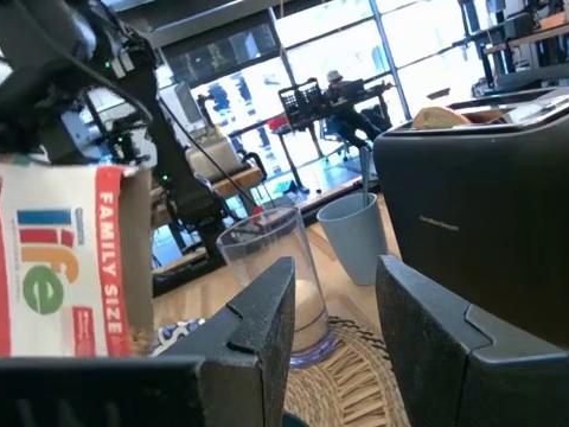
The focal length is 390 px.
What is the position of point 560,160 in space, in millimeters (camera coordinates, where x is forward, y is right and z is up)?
(227, 171, 33)

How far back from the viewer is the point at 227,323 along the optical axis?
0.068 m

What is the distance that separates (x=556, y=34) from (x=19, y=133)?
11.744ft

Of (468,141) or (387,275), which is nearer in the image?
(387,275)

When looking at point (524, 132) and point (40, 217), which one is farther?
point (40, 217)

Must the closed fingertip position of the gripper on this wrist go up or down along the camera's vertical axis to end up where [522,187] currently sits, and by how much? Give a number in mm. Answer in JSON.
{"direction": "up", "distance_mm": 35}

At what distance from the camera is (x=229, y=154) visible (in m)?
1.966

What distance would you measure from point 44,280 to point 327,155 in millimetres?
4364

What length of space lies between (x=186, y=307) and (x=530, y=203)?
53.9 cm

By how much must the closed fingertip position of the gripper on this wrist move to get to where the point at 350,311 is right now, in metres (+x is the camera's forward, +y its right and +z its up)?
(0.340, 0.060, -0.096)

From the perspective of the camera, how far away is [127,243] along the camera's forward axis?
0.379 meters

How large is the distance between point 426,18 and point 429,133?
4661 mm

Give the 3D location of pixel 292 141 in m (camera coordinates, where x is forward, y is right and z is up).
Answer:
(4.443, 0.095, 0.823)

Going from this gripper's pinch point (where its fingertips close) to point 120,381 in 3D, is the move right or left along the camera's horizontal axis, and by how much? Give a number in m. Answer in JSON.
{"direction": "left", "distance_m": 0.032}

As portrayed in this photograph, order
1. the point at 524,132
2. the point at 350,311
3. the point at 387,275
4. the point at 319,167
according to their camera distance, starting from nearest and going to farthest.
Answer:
1. the point at 387,275
2. the point at 524,132
3. the point at 350,311
4. the point at 319,167

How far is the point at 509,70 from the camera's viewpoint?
3.439m

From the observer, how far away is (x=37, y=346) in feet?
1.210

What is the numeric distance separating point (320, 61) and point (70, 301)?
14.384ft

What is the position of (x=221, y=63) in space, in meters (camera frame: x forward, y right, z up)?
(4.111, -0.664, 1.583)

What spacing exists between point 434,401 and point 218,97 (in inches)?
170.93

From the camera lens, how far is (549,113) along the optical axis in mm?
243

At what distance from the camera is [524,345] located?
0.196 feet

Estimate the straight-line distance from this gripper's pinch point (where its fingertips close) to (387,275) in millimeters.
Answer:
12

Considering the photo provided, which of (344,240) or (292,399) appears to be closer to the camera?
(292,399)

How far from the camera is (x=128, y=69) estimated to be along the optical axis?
2.030 feet

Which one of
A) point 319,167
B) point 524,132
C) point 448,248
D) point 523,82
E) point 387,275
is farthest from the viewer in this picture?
point 319,167

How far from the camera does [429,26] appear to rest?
4223mm
